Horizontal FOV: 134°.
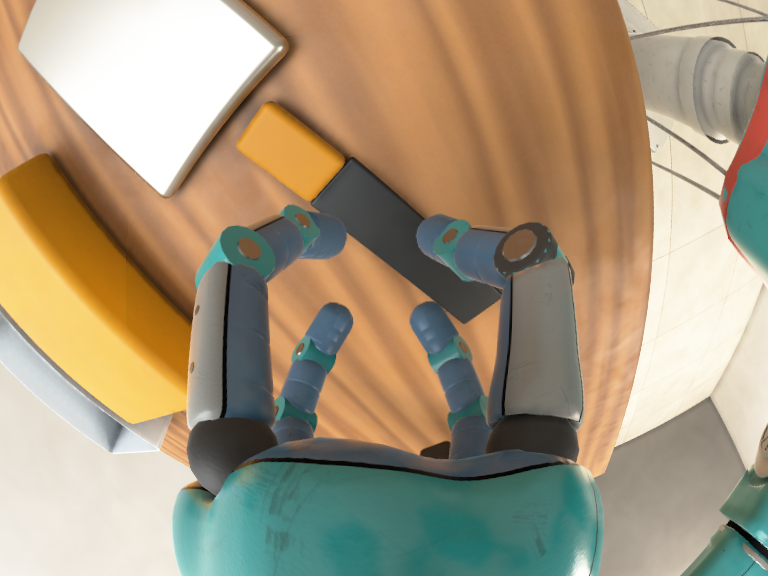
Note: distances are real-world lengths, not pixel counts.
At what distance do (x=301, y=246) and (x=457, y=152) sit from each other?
0.338ft

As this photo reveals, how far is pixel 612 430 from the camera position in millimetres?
372

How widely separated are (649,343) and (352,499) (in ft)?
6.541

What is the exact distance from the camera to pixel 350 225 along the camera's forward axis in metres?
0.173

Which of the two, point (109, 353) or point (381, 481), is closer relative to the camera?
point (381, 481)

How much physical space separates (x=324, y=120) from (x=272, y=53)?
42mm

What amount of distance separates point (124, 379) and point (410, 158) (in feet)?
0.820

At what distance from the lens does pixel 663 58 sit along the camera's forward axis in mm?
282

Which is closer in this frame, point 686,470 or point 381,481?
point 381,481

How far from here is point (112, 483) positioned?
31.65 inches

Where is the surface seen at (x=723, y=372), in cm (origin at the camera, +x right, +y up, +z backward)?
(300.7, -74.8, -172.2)

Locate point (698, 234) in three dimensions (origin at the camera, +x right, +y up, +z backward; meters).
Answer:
(1.363, 0.232, -0.948)

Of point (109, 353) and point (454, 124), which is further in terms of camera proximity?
point (109, 353)

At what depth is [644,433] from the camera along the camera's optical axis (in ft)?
7.245

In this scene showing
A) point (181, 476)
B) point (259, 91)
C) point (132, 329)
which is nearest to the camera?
point (259, 91)

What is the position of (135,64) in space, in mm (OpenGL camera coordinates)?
(-123, 110, -102)

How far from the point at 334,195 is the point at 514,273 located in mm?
119

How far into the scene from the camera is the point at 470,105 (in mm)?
137

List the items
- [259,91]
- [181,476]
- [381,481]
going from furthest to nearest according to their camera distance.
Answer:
[181,476]
[259,91]
[381,481]

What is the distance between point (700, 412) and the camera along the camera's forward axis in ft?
6.395

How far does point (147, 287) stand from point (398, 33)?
8.60 inches

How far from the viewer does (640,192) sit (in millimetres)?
159

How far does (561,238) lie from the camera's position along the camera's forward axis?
0.182 metres
